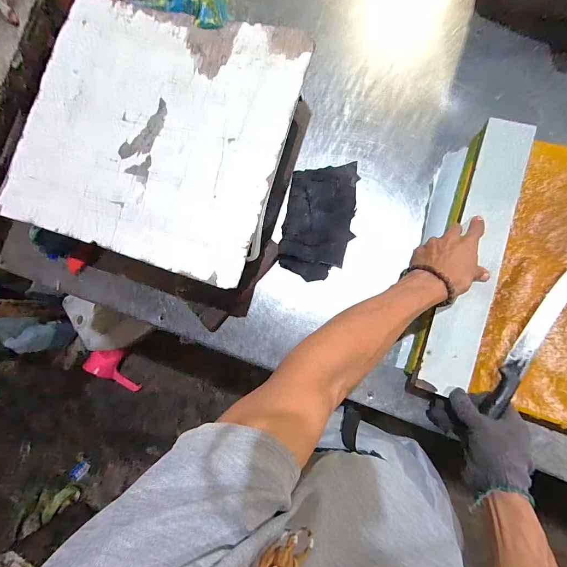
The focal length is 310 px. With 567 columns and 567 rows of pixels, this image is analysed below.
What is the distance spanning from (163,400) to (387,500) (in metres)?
1.440

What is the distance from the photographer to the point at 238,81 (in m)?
0.493

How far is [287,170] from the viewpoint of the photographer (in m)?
0.603

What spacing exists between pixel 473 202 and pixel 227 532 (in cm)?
53.5

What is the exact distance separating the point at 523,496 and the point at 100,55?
0.882m

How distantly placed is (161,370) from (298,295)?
1187 mm

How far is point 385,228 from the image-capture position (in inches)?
21.81

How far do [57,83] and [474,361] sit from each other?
823 millimetres

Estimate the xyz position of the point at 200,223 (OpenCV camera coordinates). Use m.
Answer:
(-0.128, -0.091, 0.467)

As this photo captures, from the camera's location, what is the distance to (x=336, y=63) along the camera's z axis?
621 mm

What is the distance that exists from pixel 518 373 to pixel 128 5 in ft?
2.852

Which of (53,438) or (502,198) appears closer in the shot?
(502,198)

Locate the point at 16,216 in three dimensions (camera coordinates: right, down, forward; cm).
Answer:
(-44.3, -11.1, 49.4)

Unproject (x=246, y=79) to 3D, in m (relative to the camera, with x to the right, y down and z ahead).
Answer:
(-0.061, -0.326, 0.491)

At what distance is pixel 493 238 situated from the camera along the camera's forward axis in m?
0.489

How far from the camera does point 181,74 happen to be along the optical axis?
507mm

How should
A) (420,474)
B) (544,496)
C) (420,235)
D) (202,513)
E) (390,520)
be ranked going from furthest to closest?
(544,496), (420,235), (420,474), (390,520), (202,513)

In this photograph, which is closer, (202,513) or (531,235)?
(202,513)

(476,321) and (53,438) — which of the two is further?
(53,438)

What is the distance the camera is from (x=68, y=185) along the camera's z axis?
503 millimetres

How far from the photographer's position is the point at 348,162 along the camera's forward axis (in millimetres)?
587

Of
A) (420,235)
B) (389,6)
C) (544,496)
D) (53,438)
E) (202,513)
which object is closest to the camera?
(202,513)

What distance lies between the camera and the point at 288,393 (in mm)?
269
